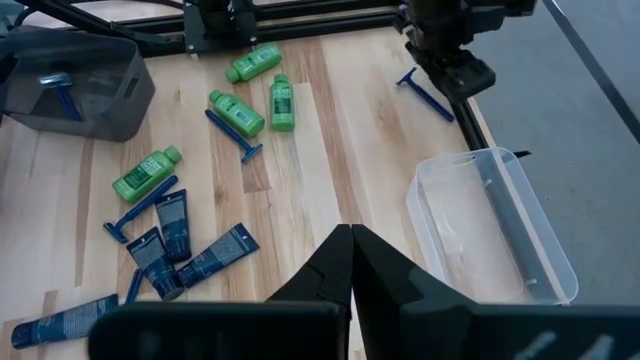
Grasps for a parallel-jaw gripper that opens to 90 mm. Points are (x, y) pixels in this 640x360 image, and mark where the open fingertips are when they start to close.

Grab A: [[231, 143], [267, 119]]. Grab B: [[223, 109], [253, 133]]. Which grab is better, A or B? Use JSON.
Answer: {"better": "A", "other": "too_narrow"}

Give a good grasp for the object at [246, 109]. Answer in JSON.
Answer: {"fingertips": [[213, 133], [256, 104]]}

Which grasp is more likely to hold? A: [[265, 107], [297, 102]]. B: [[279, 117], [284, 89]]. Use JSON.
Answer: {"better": "A", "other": "too_narrow"}

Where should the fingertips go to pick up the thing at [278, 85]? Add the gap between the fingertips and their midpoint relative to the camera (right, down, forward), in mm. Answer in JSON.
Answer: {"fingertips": [[264, 103], [299, 103]], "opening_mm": 57, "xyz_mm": [-63, -128, 537]}

